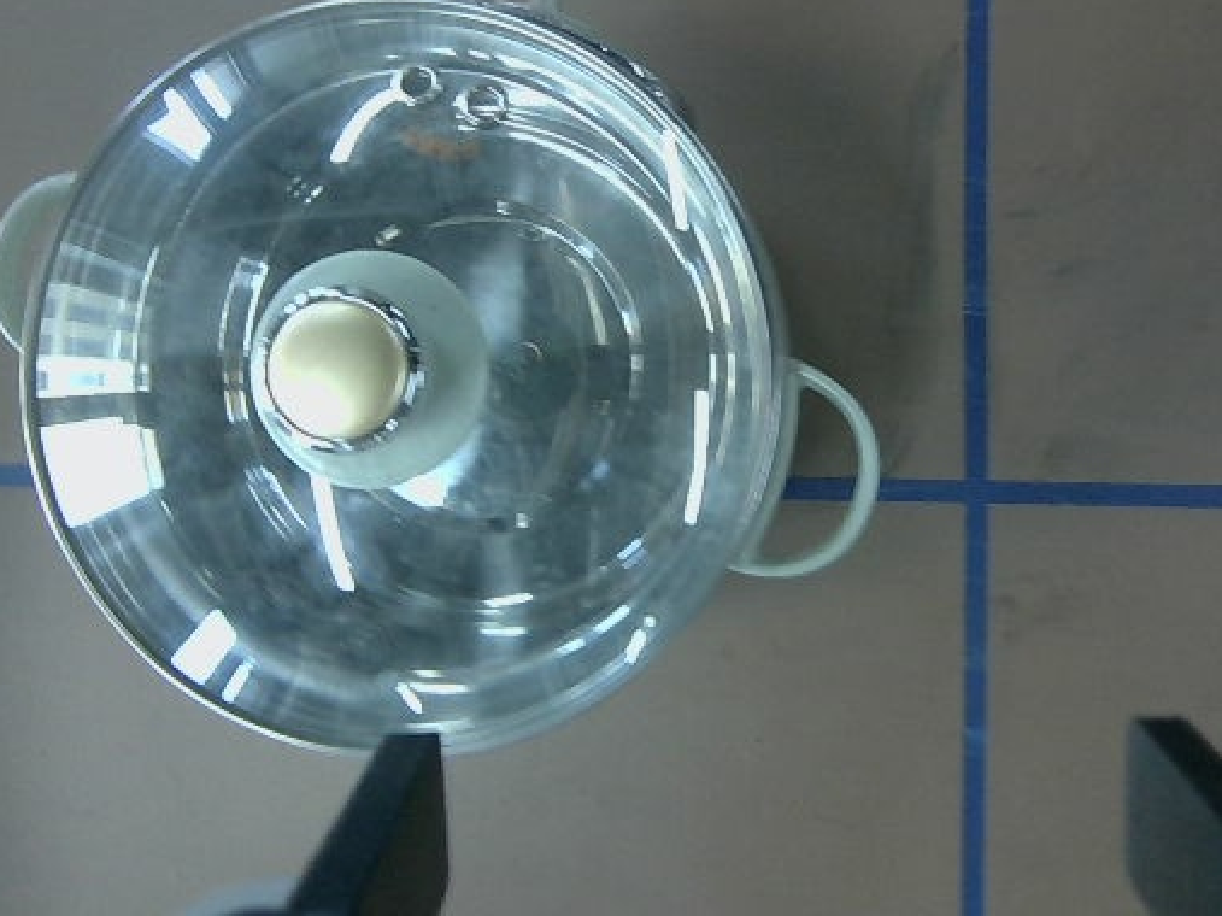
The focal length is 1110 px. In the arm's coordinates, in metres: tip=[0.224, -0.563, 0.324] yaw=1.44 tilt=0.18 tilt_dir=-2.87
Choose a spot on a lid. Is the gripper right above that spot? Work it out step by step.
Lid: at (406, 384)
Where the gripper would land: (777, 524)
Gap right in the picture ≈ -0.099 m
Gap up in the picture ≈ 0.058 m
Picture right, in the arm's axes = (cos(yaw), sin(yaw)) = (cos(1.44), sin(1.44)) = (0.130, 0.991)
Picture up, in the arm's axes = (-sin(yaw), cos(yaw)) = (-0.991, 0.130)
Move = gap right × picture right + gap up × picture up = -0.099 × (0.130, 0.991) + 0.058 × (-0.991, 0.130) = (-0.070, -0.091) m
Goal = tip + move = (0.224, -0.563) + (-0.070, -0.091) = (0.154, -0.654) m
Length of the move = √((-0.070)² + (-0.091)²) = 0.115 m
Lined up (within 0.02 m)? 0.115 ≥ 0.02, so no
